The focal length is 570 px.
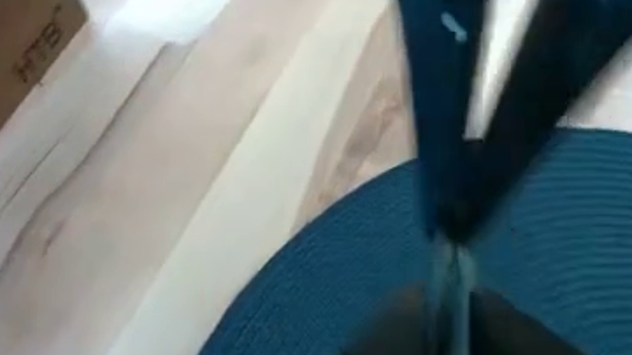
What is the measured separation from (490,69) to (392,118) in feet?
0.198

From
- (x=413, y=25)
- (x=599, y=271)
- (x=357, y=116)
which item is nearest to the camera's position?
(x=413, y=25)

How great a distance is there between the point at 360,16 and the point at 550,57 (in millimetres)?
233

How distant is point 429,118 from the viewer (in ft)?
0.292

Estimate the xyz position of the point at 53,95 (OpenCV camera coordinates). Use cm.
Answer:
(-11.5, -3.6, 27.6)

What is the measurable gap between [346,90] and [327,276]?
95 mm

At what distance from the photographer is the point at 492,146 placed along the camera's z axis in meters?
0.089

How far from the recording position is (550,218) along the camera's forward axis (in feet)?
0.790

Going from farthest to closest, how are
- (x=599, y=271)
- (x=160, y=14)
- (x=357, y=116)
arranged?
(x=160, y=14) → (x=357, y=116) → (x=599, y=271)

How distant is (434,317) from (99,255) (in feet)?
0.596

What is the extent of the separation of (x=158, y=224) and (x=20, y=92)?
89 mm

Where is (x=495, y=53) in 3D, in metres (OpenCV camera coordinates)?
(0.093, -0.064, 0.288)

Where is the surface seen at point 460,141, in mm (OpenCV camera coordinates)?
(23, -6, 89)

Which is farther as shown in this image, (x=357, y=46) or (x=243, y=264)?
(x=357, y=46)

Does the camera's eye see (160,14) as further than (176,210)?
Yes

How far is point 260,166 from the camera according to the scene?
258mm

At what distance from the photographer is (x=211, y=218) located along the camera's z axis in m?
0.246

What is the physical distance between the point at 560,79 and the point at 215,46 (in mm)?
233

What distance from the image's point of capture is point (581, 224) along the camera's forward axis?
23.9cm

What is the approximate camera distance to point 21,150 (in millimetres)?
262

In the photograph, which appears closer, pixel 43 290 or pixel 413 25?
pixel 413 25

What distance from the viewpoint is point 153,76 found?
0.282 m

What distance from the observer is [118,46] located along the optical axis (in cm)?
29.0
